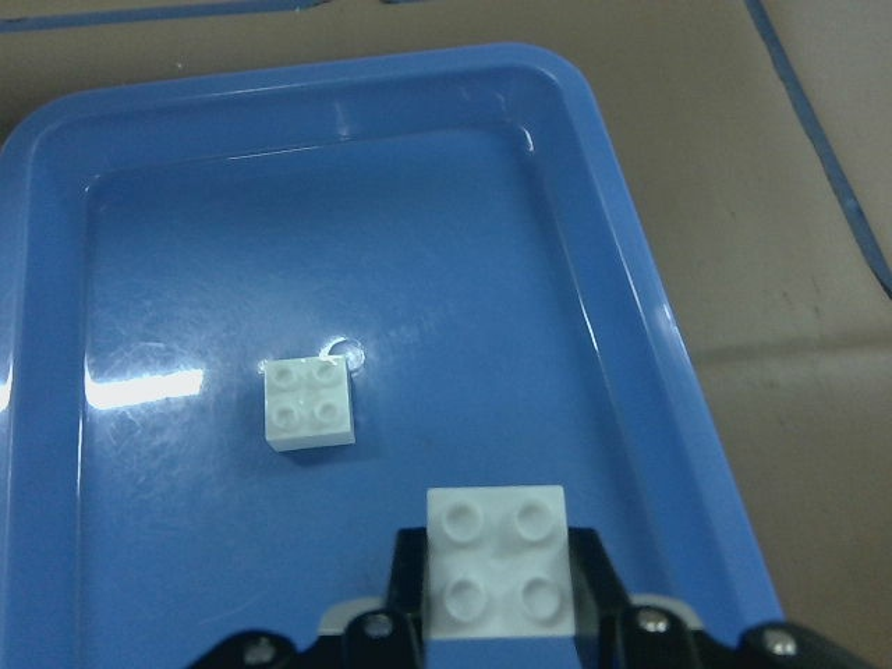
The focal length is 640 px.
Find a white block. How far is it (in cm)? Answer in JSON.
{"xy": [496, 540], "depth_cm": 14.9}
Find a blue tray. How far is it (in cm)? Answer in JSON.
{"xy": [420, 215], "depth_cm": 30.6}
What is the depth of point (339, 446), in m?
0.26
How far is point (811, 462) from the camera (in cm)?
26.9
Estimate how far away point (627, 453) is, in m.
0.26
